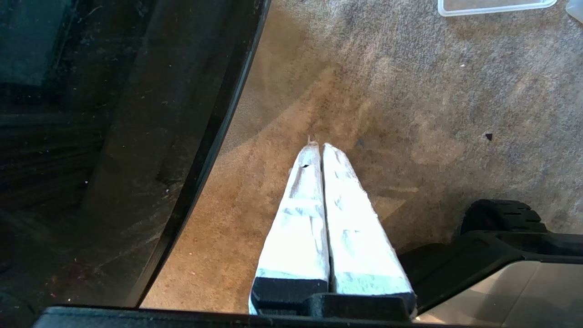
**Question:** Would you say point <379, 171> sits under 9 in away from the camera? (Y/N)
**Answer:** N

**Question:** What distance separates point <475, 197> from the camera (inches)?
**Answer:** Looks like 22.3 in.

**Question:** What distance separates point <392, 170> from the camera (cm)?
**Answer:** Looks like 56.1 cm.

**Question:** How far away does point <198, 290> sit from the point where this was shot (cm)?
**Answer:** I'd say 62.0 cm.

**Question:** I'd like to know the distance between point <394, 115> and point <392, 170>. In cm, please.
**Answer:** I get 10.2 cm.

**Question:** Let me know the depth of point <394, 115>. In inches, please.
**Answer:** 21.3 in.

